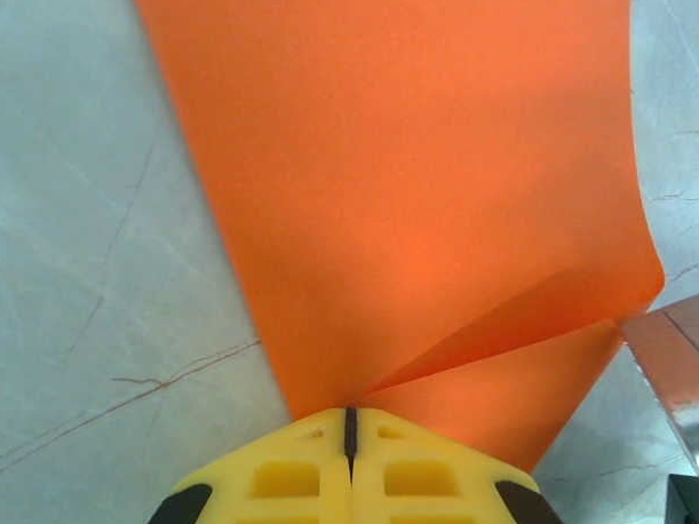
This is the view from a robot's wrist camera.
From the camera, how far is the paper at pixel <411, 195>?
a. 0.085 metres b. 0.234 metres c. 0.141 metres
a.

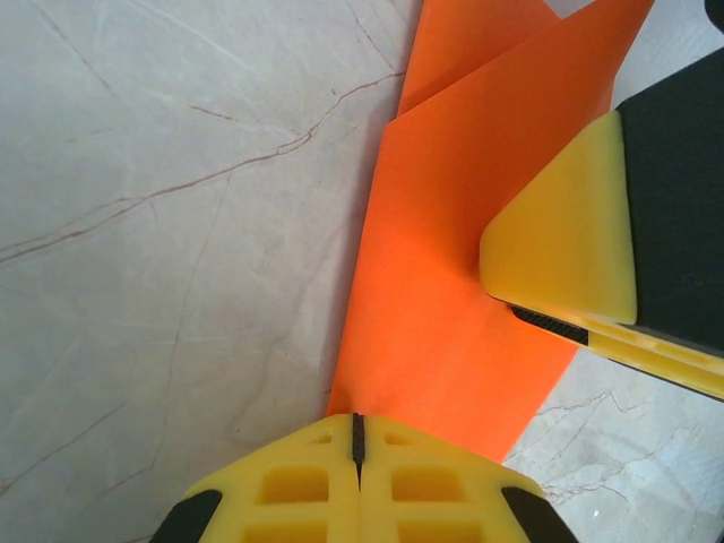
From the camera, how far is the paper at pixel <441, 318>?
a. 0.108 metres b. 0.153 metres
a.

